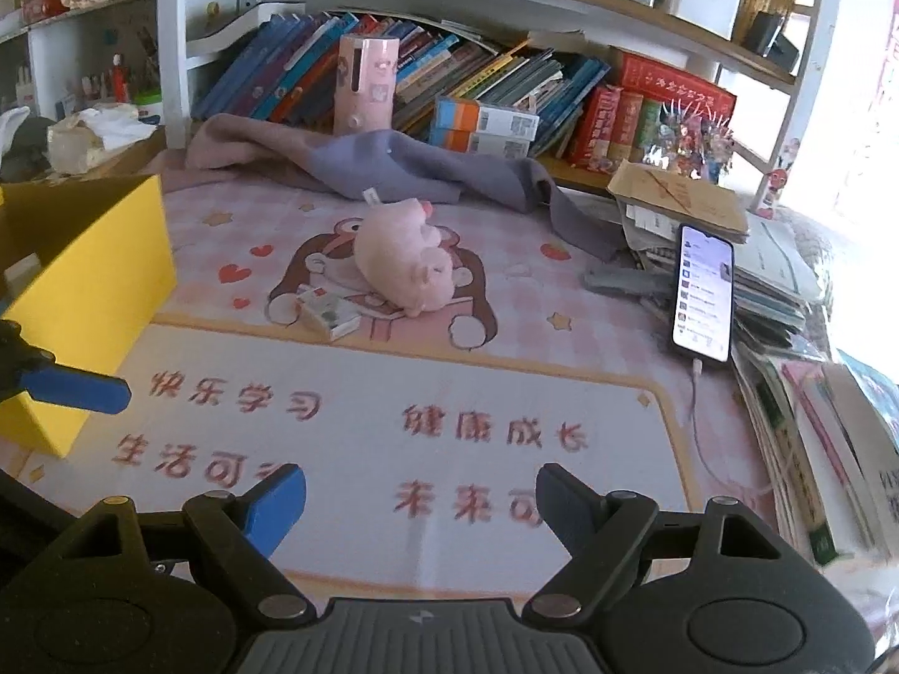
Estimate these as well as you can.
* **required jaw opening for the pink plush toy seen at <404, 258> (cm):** 8
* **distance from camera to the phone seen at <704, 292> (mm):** 417
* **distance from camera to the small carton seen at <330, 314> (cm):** 37
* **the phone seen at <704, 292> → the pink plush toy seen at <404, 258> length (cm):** 31
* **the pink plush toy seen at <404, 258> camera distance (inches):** 15
